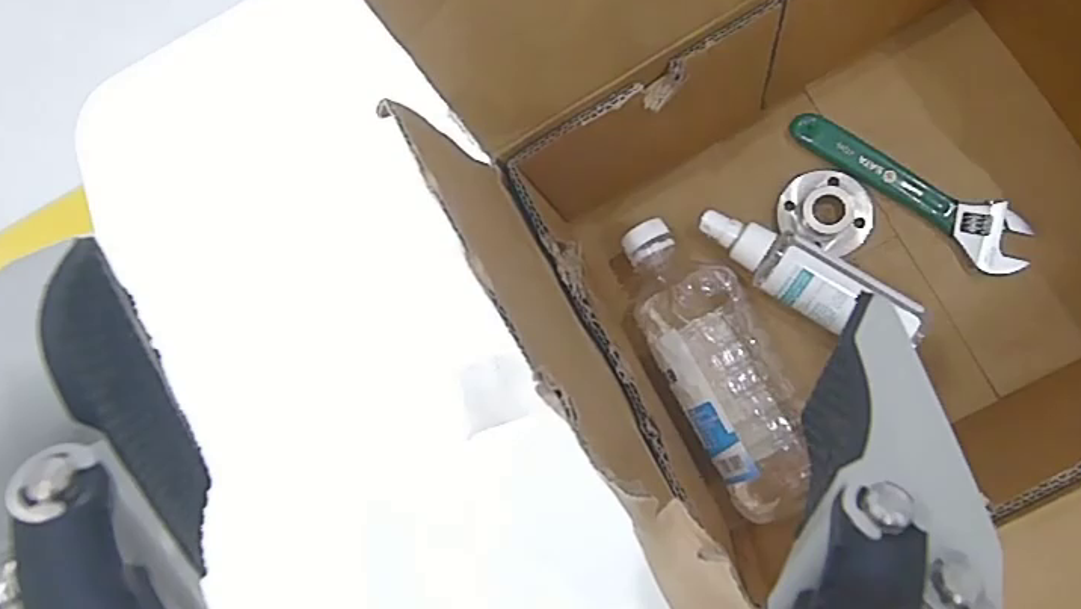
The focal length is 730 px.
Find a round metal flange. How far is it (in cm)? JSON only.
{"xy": [823, 210], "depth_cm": 44.9}
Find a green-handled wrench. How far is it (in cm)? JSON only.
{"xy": [977, 227], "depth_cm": 42.6}
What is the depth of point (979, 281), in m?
0.42
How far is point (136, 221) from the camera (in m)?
0.60
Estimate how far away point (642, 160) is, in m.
0.44
